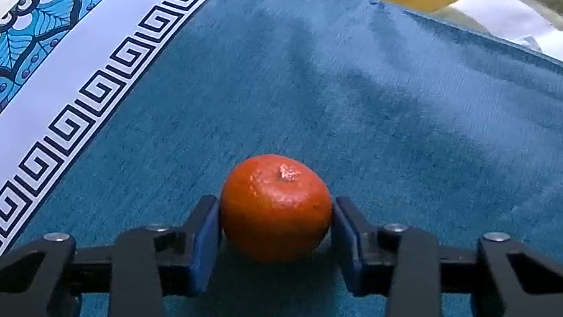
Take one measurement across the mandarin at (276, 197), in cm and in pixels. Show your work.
Real span ≈ 3.3 cm
Edges: (276, 155), (276, 262)
Apparent span = 262 - 155 = 107 px
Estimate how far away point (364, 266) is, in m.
0.096
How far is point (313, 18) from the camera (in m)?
0.232
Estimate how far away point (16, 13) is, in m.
0.268
